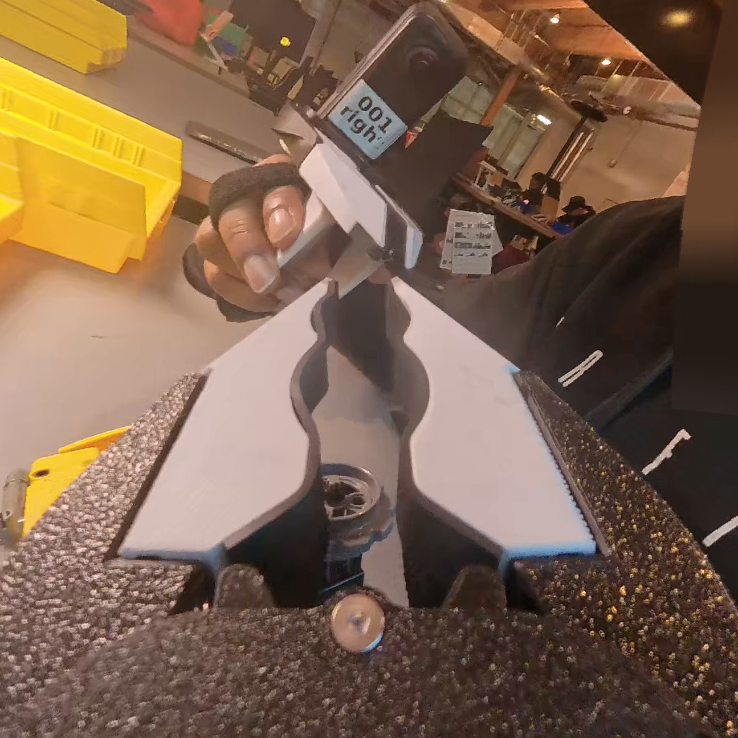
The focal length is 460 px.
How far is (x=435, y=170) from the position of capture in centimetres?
112.3

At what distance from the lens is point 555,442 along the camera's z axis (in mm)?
82

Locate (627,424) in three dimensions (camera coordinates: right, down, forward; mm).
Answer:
(162, 33, 291)

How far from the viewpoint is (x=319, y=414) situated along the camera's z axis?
1.417 ft

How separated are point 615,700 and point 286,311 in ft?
0.31

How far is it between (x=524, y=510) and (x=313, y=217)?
14.9 centimetres

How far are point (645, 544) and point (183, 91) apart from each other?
4.147 feet

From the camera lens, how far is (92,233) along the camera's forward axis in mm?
416

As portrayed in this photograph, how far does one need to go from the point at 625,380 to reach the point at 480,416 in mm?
259

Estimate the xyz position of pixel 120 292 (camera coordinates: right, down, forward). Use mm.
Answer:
(-235, -76, 432)

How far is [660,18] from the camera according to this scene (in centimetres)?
365.0

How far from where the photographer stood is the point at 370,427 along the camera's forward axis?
453 millimetres

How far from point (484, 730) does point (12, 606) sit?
2.25 inches

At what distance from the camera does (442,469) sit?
0.08 meters

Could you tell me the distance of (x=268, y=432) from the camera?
0.08m

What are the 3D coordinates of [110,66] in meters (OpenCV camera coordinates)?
(-0.514, -0.606, 0.867)

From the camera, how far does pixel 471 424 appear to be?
0.09 metres
